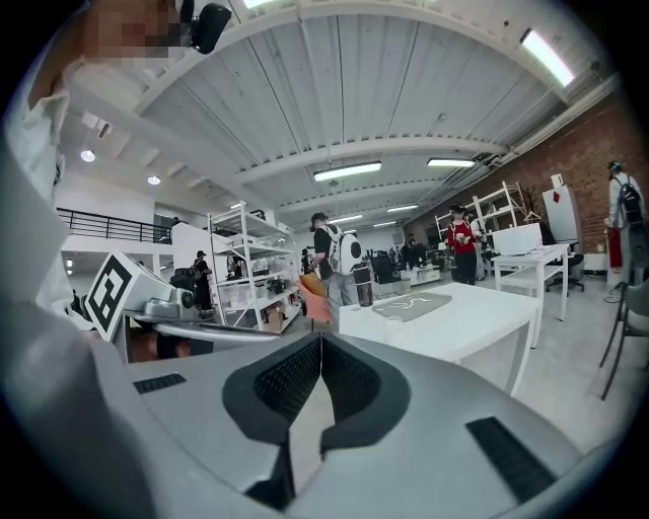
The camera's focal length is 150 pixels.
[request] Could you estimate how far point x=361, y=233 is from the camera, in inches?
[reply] 241.5 inches.
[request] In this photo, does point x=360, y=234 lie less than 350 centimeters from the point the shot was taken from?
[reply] No.
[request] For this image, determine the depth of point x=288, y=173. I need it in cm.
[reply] 288.1 centimeters.
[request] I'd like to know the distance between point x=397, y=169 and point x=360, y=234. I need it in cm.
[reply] 317.8 centimeters.
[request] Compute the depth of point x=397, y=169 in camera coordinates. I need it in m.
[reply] 3.228 meters.
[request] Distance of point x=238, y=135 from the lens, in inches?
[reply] 64.1 inches.
